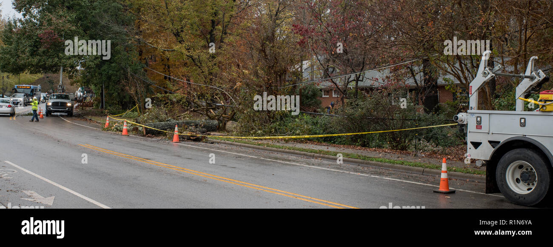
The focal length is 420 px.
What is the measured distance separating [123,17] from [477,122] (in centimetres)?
3315

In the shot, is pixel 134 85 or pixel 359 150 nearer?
pixel 359 150

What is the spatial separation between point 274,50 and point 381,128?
21.0ft

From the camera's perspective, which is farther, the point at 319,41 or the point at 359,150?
the point at 319,41

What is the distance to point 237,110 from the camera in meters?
22.0

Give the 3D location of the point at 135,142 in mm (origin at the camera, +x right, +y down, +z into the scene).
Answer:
(-6117, 842, 18469)

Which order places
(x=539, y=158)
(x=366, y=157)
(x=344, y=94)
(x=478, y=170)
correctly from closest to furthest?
(x=539, y=158) < (x=478, y=170) < (x=366, y=157) < (x=344, y=94)

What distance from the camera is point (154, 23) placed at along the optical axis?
33719 millimetres

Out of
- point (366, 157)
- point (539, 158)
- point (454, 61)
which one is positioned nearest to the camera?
point (539, 158)

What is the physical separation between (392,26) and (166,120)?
12.9m

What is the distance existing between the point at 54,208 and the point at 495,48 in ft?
49.2

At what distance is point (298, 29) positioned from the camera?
25656 millimetres

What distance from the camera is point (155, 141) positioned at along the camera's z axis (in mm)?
19312

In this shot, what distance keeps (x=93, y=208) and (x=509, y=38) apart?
14643 millimetres

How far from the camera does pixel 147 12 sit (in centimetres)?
3516

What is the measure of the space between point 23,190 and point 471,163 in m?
12.2

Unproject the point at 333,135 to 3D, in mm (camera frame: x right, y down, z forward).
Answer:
(2216, 453, 16438)

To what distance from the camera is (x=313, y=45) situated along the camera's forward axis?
27375mm

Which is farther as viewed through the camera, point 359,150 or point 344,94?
point 344,94

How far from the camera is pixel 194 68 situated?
109 feet

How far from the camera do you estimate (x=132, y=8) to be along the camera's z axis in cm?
3831

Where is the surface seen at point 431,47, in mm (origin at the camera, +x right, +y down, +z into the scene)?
(5698, -2798, 15641)

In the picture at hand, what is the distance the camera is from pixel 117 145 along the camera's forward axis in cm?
1736
